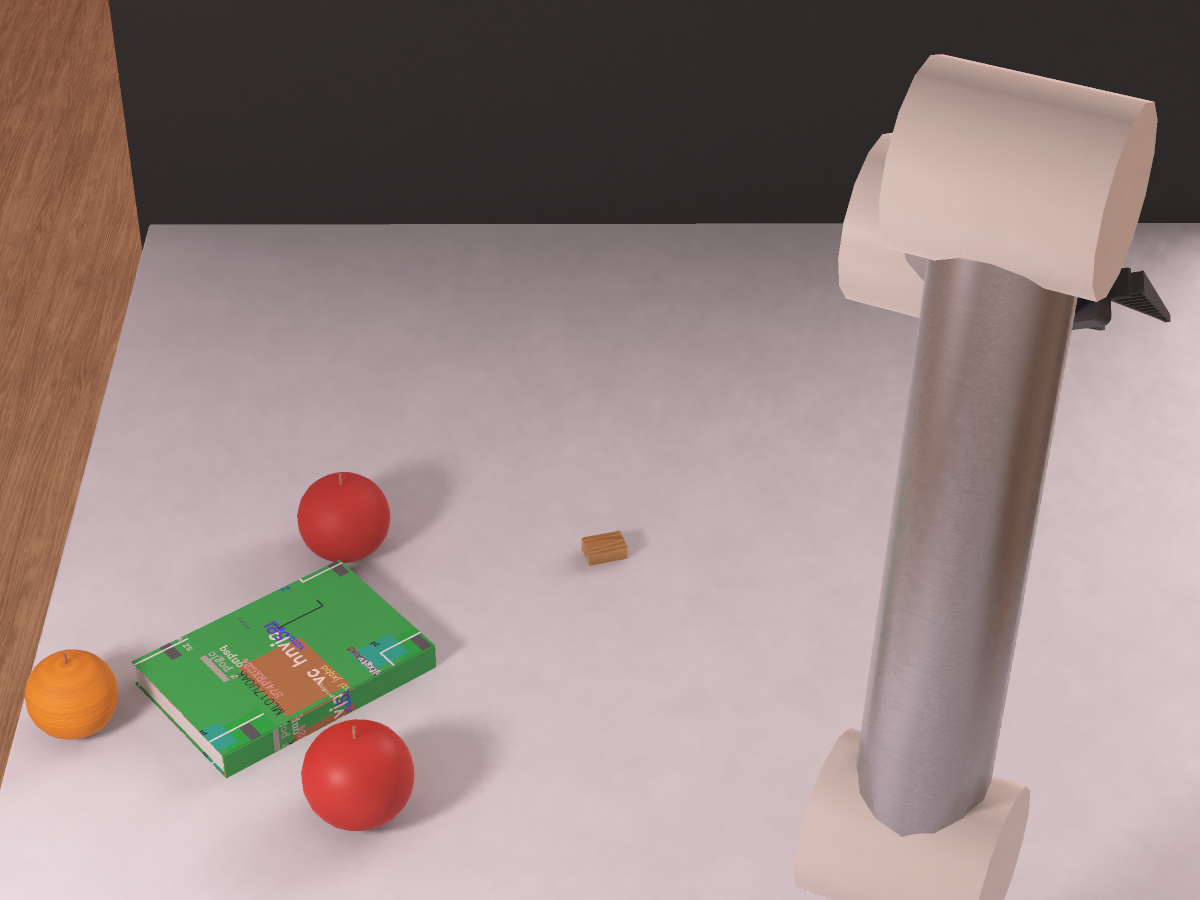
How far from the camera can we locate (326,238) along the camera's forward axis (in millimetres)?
2427

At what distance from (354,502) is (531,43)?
563 mm

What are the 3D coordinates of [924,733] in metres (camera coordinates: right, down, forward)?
(0.194, 0.169, 1.449)

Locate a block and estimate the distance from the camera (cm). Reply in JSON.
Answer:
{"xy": [604, 548], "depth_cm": 202.4}

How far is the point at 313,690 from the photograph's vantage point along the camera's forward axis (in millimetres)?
1874

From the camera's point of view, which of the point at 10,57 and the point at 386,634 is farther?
the point at 10,57

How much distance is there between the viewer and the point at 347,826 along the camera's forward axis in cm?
176.0

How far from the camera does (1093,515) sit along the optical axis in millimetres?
2082

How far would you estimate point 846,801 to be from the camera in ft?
4.942

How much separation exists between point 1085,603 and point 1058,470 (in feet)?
0.580

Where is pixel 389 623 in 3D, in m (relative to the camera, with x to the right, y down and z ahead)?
(-0.168, 0.138, 1.936)

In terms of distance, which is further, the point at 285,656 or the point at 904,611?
the point at 285,656

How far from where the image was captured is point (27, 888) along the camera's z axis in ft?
5.726

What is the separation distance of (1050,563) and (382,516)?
559mm

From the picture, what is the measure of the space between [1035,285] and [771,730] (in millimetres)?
663

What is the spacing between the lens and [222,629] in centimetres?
193.0

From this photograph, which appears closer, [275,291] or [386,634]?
[386,634]

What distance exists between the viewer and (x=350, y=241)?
2.423m
